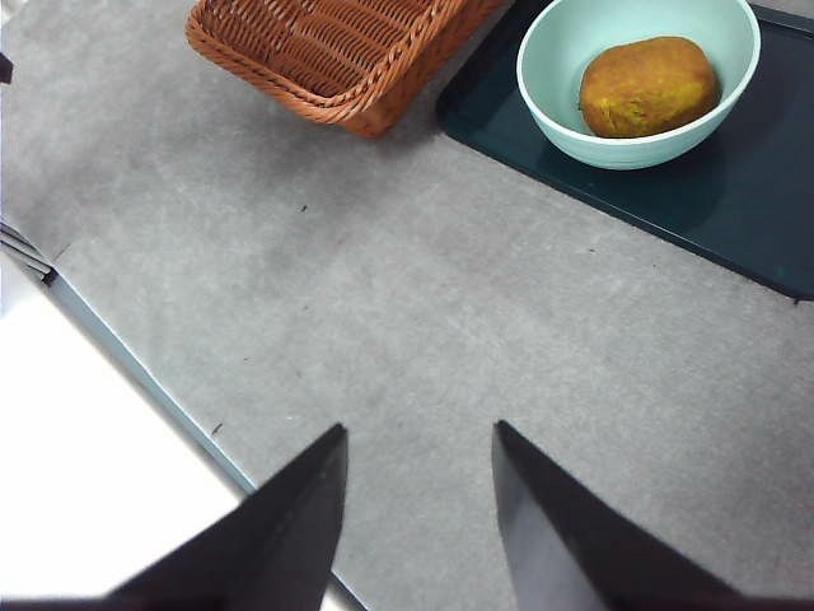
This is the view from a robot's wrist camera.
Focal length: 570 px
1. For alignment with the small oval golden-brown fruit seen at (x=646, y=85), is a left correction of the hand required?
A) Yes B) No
B) No
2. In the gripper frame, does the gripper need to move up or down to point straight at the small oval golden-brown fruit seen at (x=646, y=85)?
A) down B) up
B) up
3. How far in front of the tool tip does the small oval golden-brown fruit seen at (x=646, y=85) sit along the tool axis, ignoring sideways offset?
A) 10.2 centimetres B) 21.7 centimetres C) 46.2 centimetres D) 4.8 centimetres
B) 21.7 centimetres
